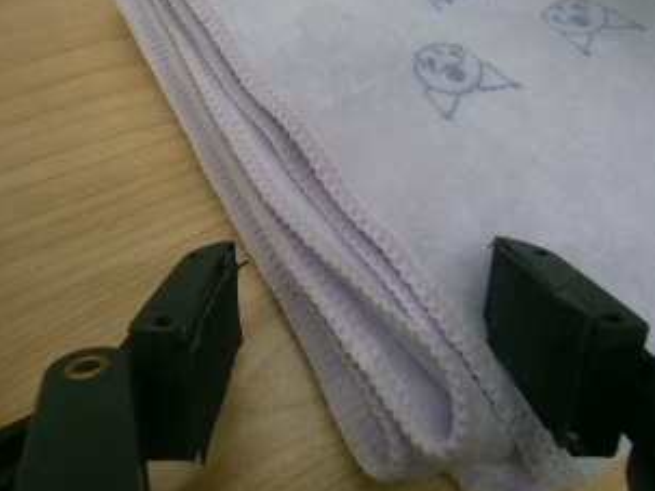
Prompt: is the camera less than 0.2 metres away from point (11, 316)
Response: yes

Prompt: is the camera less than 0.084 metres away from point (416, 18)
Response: no

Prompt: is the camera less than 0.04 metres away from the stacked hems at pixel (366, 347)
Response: no

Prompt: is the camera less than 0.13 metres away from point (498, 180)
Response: yes

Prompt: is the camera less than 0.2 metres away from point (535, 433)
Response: yes

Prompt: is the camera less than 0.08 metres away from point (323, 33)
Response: no

